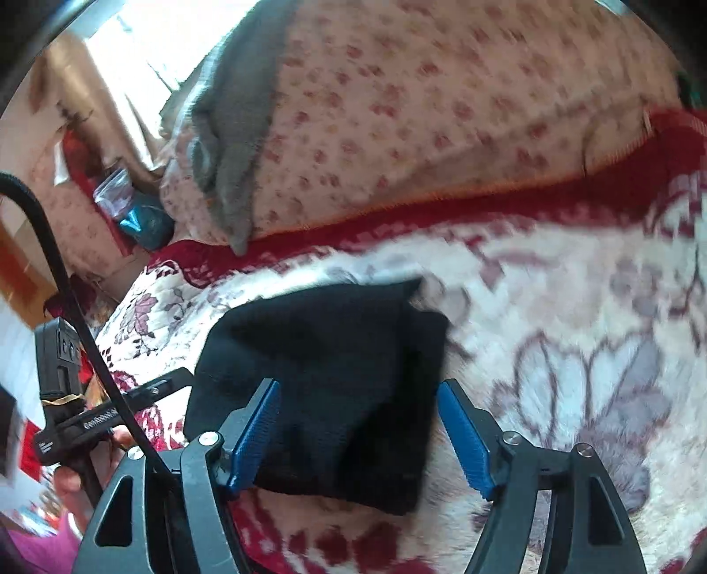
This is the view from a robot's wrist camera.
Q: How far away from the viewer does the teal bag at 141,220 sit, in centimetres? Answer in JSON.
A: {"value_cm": 81.1}
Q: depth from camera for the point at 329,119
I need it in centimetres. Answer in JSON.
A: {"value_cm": 39.8}
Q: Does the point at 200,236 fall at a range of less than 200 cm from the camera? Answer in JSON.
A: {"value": true}
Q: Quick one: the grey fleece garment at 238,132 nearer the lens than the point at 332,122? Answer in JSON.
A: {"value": false}
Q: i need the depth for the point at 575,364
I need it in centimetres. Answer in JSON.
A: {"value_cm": 12.9}
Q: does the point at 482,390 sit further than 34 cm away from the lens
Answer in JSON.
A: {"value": false}
